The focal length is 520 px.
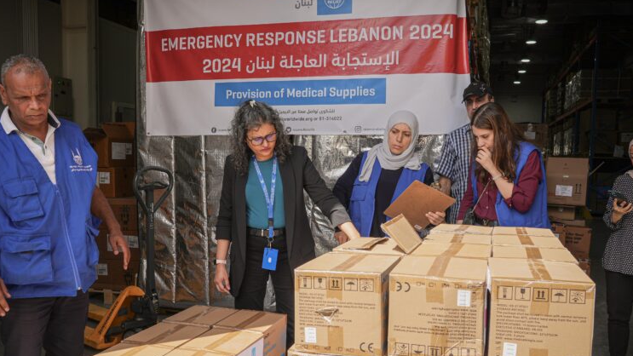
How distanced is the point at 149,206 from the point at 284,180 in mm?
1297

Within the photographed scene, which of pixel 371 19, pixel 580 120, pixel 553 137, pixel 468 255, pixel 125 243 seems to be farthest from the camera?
pixel 553 137

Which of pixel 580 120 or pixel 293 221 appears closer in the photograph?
pixel 293 221

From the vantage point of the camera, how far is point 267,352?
1916mm

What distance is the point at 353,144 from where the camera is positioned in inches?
143

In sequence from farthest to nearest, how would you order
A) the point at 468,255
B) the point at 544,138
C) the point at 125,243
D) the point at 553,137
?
1. the point at 553,137
2. the point at 544,138
3. the point at 125,243
4. the point at 468,255

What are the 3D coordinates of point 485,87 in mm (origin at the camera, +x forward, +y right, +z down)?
(3088, 978, -530)

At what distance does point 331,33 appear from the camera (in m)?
3.53

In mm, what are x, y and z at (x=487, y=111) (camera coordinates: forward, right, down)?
(2566, 823, -324)

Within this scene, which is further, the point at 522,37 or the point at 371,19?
the point at 522,37

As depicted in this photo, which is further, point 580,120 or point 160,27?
point 580,120

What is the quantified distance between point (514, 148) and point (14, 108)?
217cm

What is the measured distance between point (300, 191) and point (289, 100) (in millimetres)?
1295

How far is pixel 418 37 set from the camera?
338 cm

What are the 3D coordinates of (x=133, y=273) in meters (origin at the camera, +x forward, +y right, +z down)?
(4.55, -1.60, 0.84)

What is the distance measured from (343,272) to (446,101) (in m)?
2.29

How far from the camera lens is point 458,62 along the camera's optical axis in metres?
3.36

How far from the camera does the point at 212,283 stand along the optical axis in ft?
13.0

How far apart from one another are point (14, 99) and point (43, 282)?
2.20ft

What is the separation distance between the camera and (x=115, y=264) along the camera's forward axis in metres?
4.70

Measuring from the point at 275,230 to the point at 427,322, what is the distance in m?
1.28

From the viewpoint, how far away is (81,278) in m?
1.99

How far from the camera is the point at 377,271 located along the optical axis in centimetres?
136
